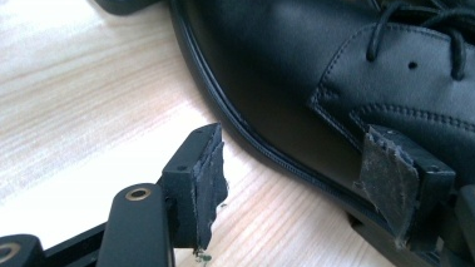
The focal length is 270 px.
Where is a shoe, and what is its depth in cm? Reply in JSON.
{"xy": [336, 80], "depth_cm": 12.4}
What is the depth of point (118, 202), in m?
0.066
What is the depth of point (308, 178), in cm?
15.7
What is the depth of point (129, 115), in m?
0.156
